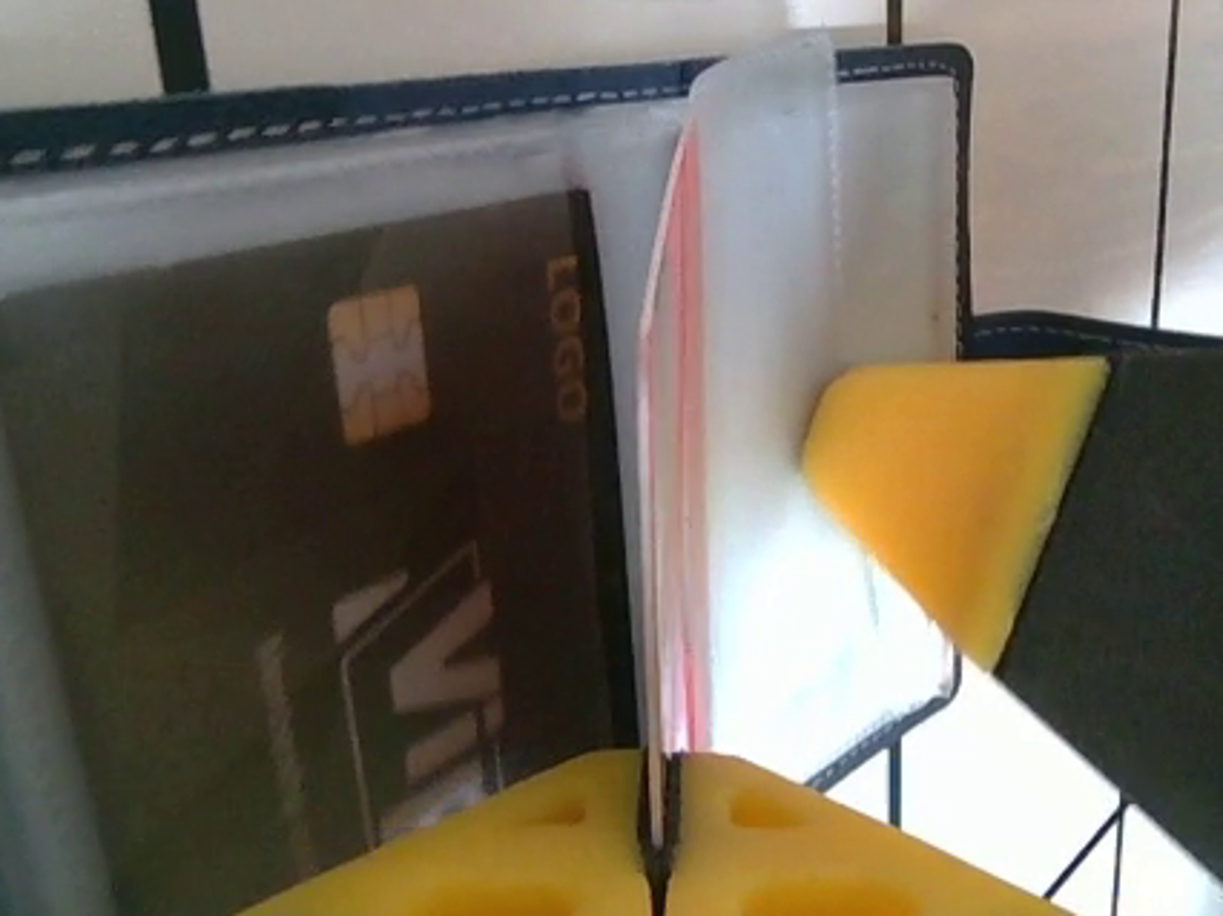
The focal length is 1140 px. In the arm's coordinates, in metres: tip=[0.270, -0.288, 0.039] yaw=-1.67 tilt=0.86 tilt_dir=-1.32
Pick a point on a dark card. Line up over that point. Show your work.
Dark card: at (314, 463)
Spot straight below the gripper: (483, 720)
Offset right in the picture ≈ -0.017 m
Offset up in the picture ≈ 0.028 m
Picture right, in the arm's axes = (cos(yaw), sin(yaw)) = (cos(-1.67), sin(-1.67)) = (-0.099, -0.995)
Picture up, in the arm's axes = (-sin(yaw), cos(yaw)) = (0.995, -0.099)
Move = offset right × picture right + offset up × picture up = -0.017 × (-0.099, -0.995) + 0.028 × (0.995, -0.099) = (0.030, 0.014) m
New position = tip + move = (0.270, -0.288) + (0.030, 0.014) = (0.300, -0.274) m
Distance to move = √(0.030² + 0.014²) = 0.033 m
Lined up to begin with (within 0.02 m)? 0.033 ≥ 0.02, so no
